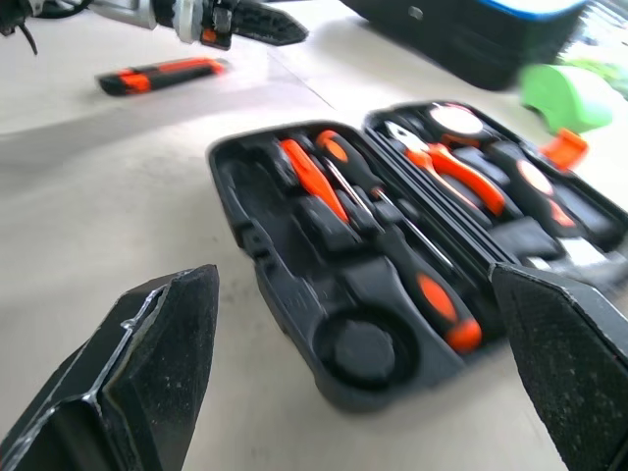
Lengthwise, the black-and-orange screwdriver located at column 131, row 80 comes in at around 141 mm.
Of the black-and-orange screwdriver located at column 131, row 80 and the case located at column 337, row 296, the one sitting further away is the black-and-orange screwdriver.
